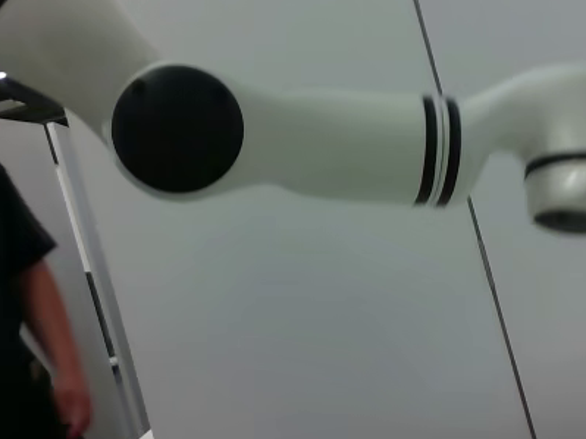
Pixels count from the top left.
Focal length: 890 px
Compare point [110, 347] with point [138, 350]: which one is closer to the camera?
Point [138, 350]

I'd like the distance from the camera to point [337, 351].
~91.4 cm

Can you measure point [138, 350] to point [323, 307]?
~21.3 cm

